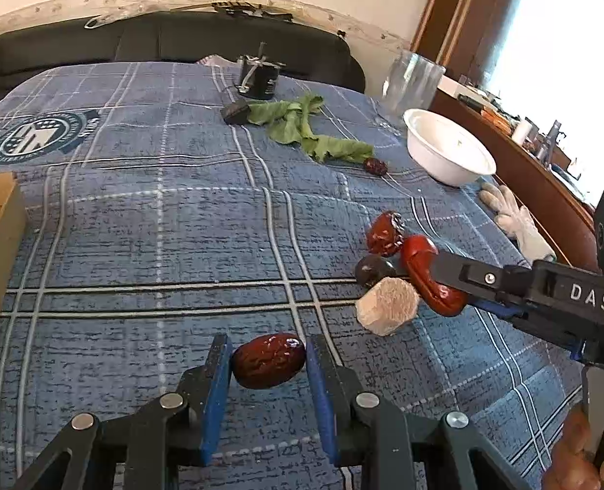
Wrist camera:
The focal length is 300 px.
[request] What distance is the spot at (326, 41) from the camera at, in m? Return JSON.
[reply] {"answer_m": 1.078}
[request] What's the depth to the spot at (306, 148), in m? Return JSON.
[reply] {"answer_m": 0.299}
[request] the depth at the spot at (241, 234), in m? Return JSON.
[reply] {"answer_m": 0.187}
[request] quick q: the spot at (161, 269) under 0.09 metres from the cam? Return JSON.
[reply] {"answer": false}
[request] From this vantage point, how far off is the spot at (294, 453), in m? Return JSON.
[reply] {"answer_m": 0.105}
[request] Which of the spot at (292, 400) and the spot at (337, 155) is the camera farther from? Return JSON.
[reply] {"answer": "spot at (337, 155)"}
